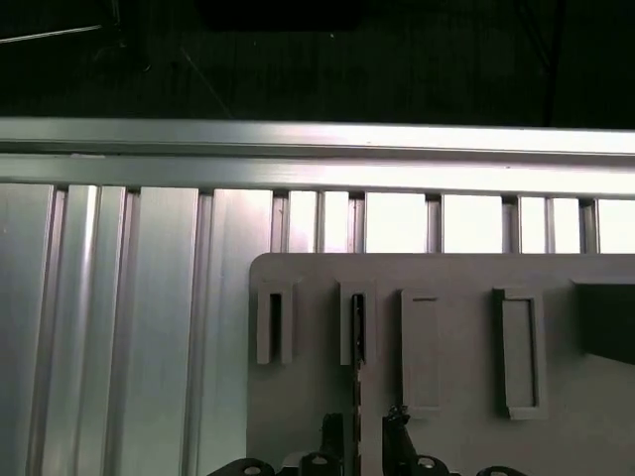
distance from camera to the slatted metal table at <129, 318>:
20 cm
additional distance the point at <190, 63> beyond the point at <157, 272>:
81 cm
camera range to the point at <222, 296>:
20 cm
